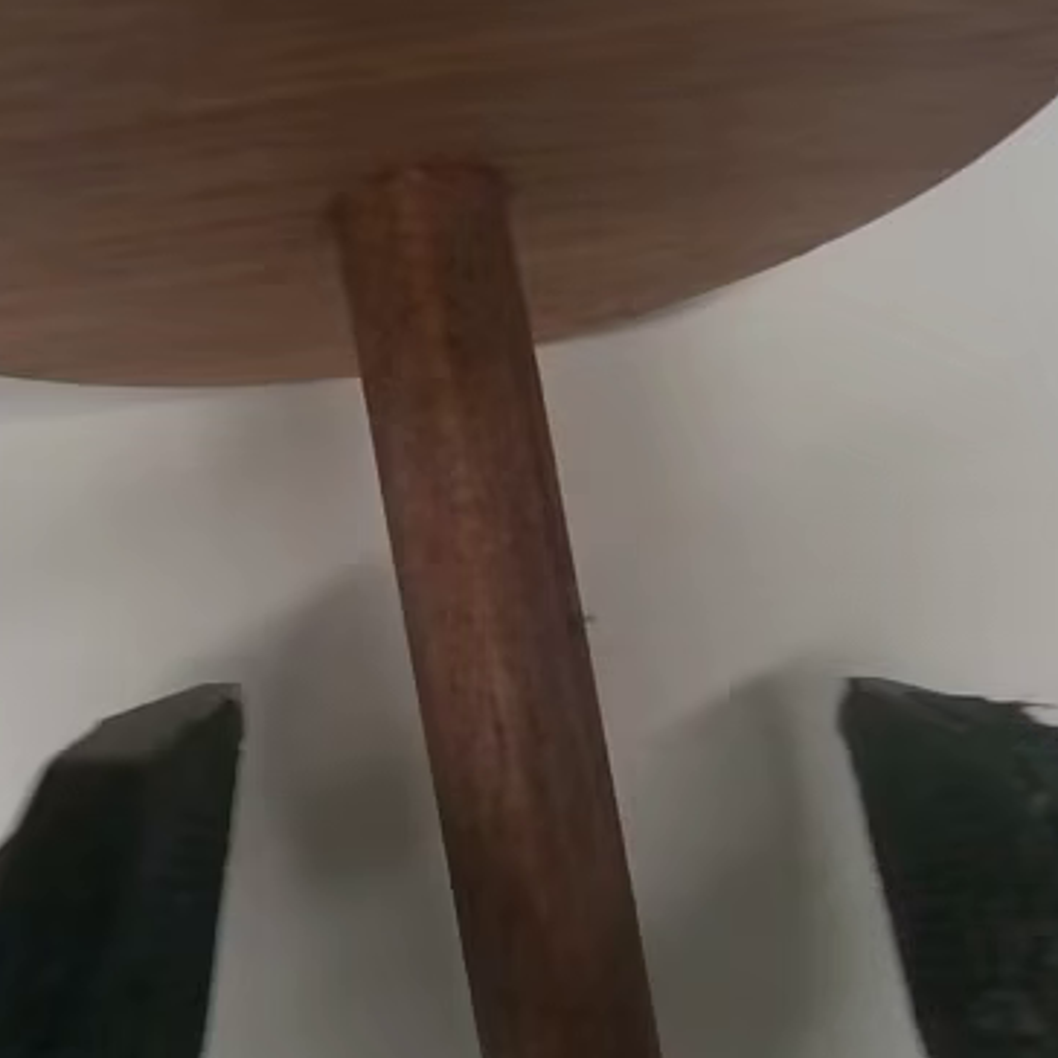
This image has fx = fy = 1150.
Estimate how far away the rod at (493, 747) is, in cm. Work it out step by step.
Real size: about 1.2 cm
Edges: (430, 759), (602, 728)
Size in the image = sqrt((602 - 430)^2 + (759 - 728)^2) = 175 px
Depth = focal length * real size / size in the image = 1150 * 1.2 / 175 = 7.9 cm
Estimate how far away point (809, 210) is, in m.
0.10
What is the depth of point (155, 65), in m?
0.07
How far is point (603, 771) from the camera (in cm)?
8.2
